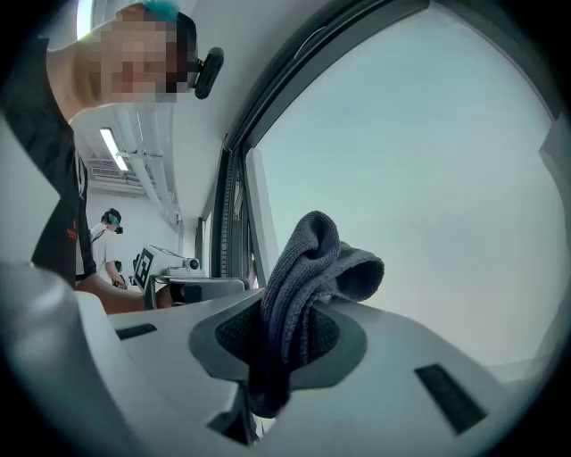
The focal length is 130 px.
1. Of the cloth located at x=309, y=268 and the surface at x=333, y=118, which one is farther from the camera?
The surface at x=333, y=118
2. Depth-wise, the surface at x=264, y=104 or the surface at x=221, y=126: which comes first?
The surface at x=264, y=104
3. For this photo, is the surface at x=282, y=163 or the surface at x=328, y=170 closer to the camera?
The surface at x=328, y=170
